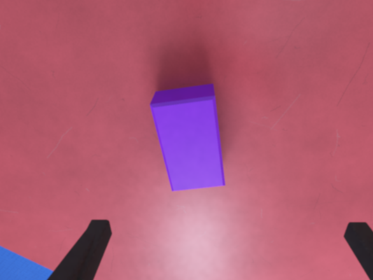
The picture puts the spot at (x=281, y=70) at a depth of 14 centimetres.
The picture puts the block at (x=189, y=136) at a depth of 13 centimetres.
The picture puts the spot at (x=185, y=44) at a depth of 13 centimetres.
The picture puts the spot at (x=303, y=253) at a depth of 21 centimetres.
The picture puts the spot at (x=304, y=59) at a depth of 13 centimetres.
